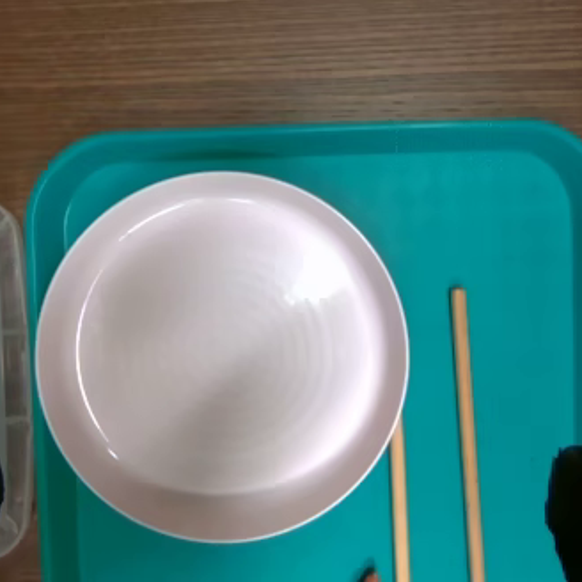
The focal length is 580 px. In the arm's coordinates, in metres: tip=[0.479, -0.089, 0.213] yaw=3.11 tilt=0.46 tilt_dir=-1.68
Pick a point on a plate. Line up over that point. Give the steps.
Plate: pixel (222, 353)
Spot straight below the gripper: (259, 327)
Gap right in the image: about -0.020 m
Gap up in the image: about -0.015 m
Image right, in the arm's axes = (cos(yaw), sin(yaw)) = (cos(3.11), sin(3.11)) = (-1.000, 0.032)
Image up, in the arm's axes = (-sin(yaw), cos(yaw)) = (-0.032, -1.000)
Move = gap right * image right + gap up * image up = -0.020 * (-1.000, 0.032) + (-0.015) * (-0.032, -1.000) = (0.020, 0.014) m
Goal = tip + move = (0.479, -0.089) + (0.020, 0.014) = (0.499, -0.075) m
Length of the move = sqrt(0.020^2 + 0.014^2) = 0.024 m
Lined up before the move (within 0.02 m)? 0.024 >= 0.02, so no
